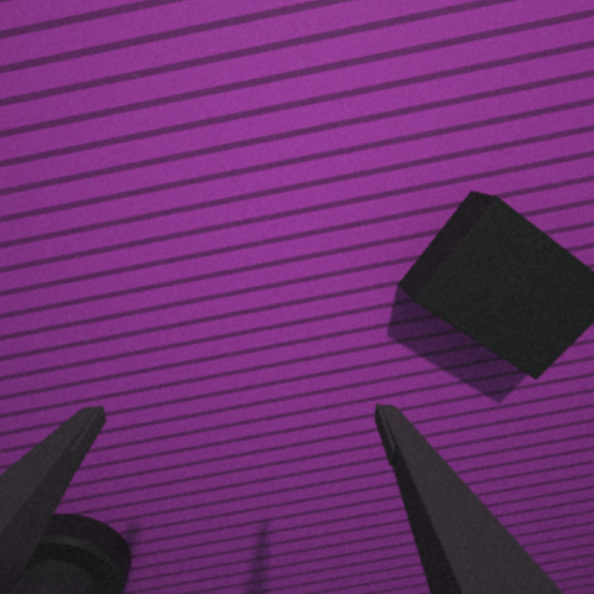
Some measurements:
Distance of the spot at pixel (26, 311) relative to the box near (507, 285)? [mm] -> 267 mm
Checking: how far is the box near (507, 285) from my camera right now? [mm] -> 208 mm
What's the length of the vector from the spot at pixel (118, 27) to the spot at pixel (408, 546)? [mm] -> 391 mm
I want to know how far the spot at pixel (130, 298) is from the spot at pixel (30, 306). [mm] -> 57 mm
